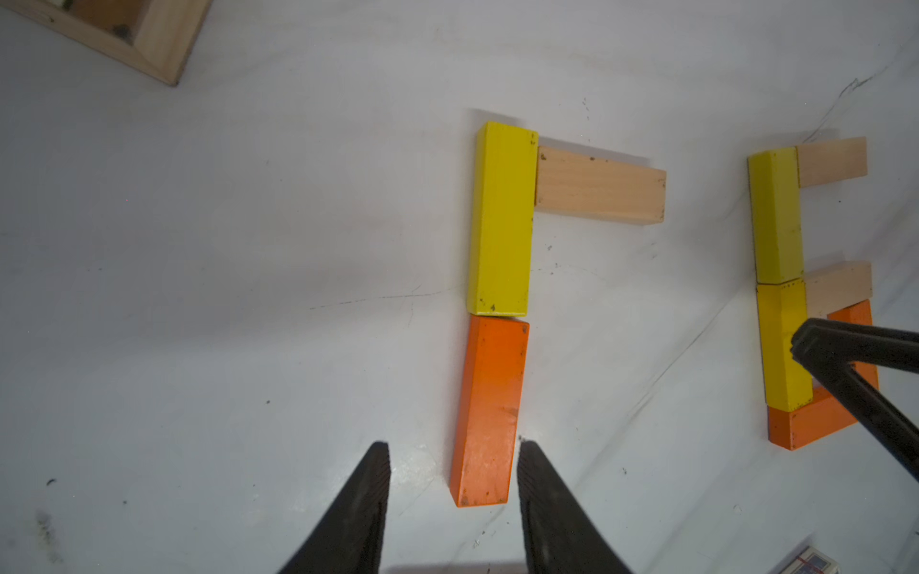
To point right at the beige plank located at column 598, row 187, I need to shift 78 mm to the right and 51 mm up.
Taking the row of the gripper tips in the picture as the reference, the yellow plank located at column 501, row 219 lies above it.
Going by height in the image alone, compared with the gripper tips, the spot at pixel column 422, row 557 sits lower.
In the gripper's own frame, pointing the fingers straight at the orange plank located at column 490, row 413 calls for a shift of 18 mm to the right and 41 mm down.
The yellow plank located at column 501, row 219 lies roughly 103 mm from the fingertips.
